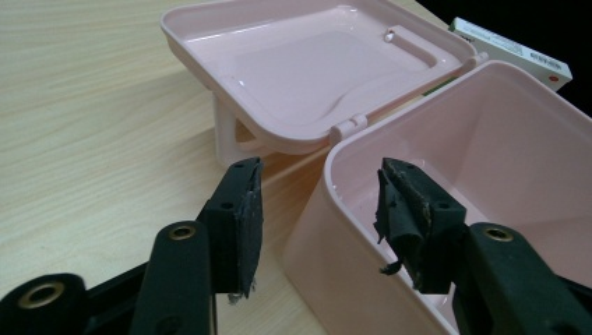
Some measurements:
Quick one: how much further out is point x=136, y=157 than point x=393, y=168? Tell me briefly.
Around 16.3cm deeper.

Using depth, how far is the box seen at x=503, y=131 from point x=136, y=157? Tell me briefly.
31.8cm or so.

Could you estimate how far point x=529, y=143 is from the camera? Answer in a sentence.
I'd say 24.9cm.

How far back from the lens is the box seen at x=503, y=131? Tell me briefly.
Approximately 26.2cm.

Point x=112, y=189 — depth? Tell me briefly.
About 23.8cm from the camera.

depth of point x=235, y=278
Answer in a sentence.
That's 7.7cm.

